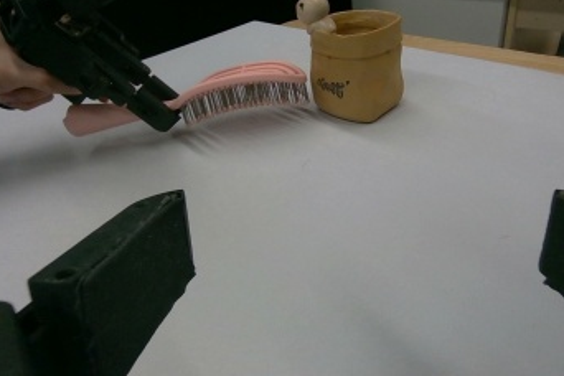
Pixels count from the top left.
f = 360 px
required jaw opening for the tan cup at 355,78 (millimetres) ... 76
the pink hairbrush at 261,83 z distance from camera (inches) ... 12.5
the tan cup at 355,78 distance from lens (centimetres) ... 28.7
